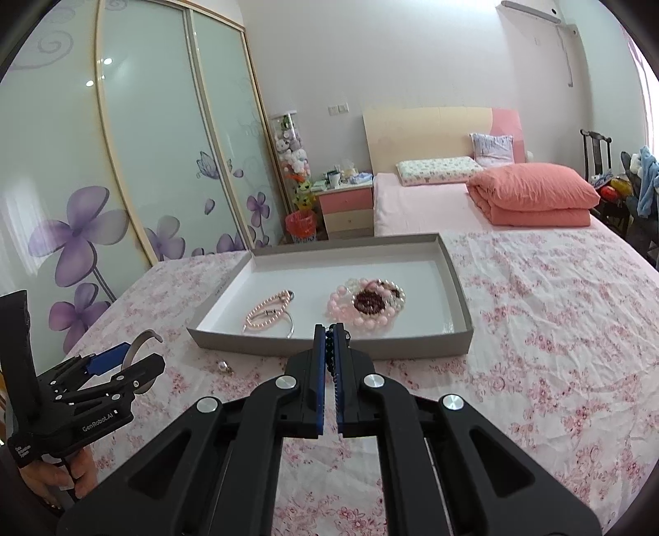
Operator: What depth would a depth sensor at the camera report for the spot at 333,343? Give it in centimeters. Format: JSON
Robot: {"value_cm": 10.7}
Operator: What depth would a depth sensor at the camera report for the tray at 405,347? Give it in centimeters. Format: JSON
Robot: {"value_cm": 21.8}
Operator: What depth would a depth sensor at the camera report for the spot at 139,386? Give it in centimeters. Format: JSON
Robot: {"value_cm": 13.8}
Operator: What depth would a depth sensor at the camera report for the spot at 331,162? Give it in centimeters. Format: JSON
Robot: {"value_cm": 221.5}
Operator: What depth would a depth sensor at the camera report for the spot at 246,270? Give it in centimeters. Format: JSON
Robot: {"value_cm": 43.4}
Operator: What depth would a depth sensor at the camera report for the spot at 433,132? Give it in centimeters. Format: JSON
Robot: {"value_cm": 183.6}
Operator: The spot at 246,270 is how far from the tray at 405,347? Give it in centimeters. Format: JSON
Robot: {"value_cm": 31.4}
Operator: Tell me the distance from the camera to the spot at 359,315. Give it in centimeters. Format: JSON
Robot: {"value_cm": 28.2}
